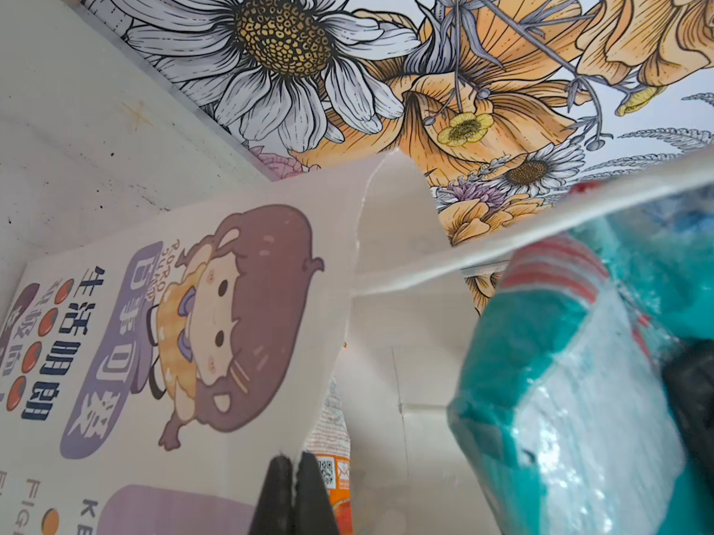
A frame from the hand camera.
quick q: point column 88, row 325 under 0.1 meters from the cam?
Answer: nope
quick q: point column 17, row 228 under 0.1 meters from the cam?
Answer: nope
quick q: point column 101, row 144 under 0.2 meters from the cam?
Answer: nope
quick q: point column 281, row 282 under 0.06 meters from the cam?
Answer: nope
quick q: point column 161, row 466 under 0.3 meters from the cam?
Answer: yep
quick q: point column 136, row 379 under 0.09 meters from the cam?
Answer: nope
